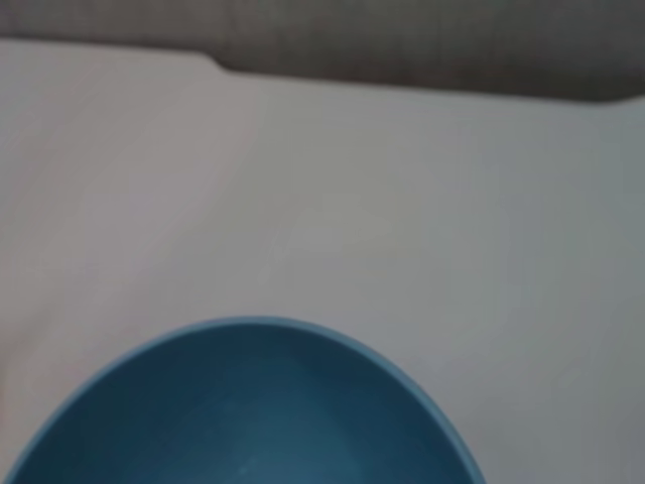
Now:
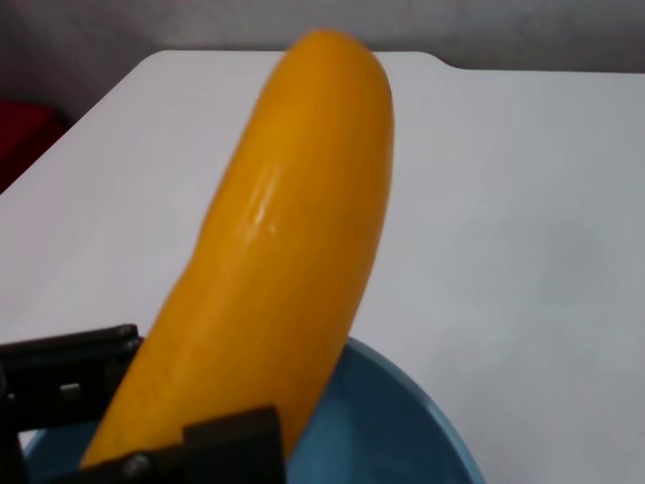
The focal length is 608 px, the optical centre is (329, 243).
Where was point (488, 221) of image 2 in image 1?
[226, 212]
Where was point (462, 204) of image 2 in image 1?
[207, 197]
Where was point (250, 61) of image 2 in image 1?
[36, 57]
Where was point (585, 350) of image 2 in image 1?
[278, 316]
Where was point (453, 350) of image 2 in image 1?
[172, 321]
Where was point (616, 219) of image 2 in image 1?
[325, 212]
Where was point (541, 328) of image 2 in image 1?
[249, 300]
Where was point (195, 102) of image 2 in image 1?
out of view
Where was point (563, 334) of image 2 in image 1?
[265, 304]
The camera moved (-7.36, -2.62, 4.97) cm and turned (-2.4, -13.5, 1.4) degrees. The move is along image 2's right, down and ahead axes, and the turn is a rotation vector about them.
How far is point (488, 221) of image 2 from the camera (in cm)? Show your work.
Match in image 1: (226, 212)
Lens distortion: small
With the camera's turn undone = (226, 212) rotated by (2.4, 13.5, -1.4) degrees = (369, 188)
Shift in x = 369 - 488 = -119 px
Pixels from centre = 369 - 329 = 40 px
Depth = (focal length * move right - pixels from centre * move ahead) / shift = (608 * (-7.36) - 40 * 4.97) / (-119) = (-4474.88 - 198.8) / (-119) = -4673.68 / (-119) = 39.3 cm
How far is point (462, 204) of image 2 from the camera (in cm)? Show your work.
Match in image 1: (207, 197)
Lens distortion: small
With the camera's turn undone = (207, 197) rotated by (2.4, 13.5, -1.4) degrees = (350, 174)
Shift in x = 350 - 462 = -112 px
Pixels from centre = 350 - 329 = 21 px
Depth = (focal length * move right - pixels from centre * move ahead) / shift = (608 * (-7.36) - 21 * 4.97) / (-112) = (-4474.88 - 104.37) / (-112) = -4579.25 / (-112) = 40.9 cm
